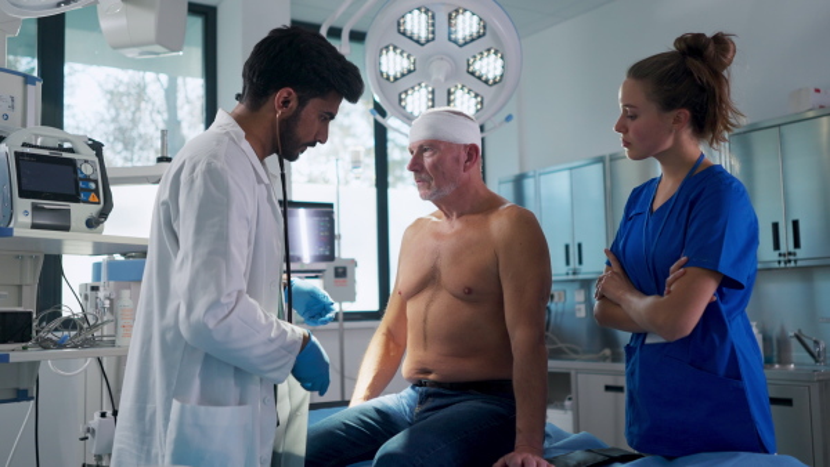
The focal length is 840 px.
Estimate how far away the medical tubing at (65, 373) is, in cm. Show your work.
Endpoints: (47, 362), (92, 360)
Physical span ~ 18.0 cm
Span in the image = sqrt((92 - 47)**2 + (362 - 360)**2) = 45 px
Distance from the camera = focal length * physical span / span in the image = 840 * 18.0 / 45 = 336.0 cm
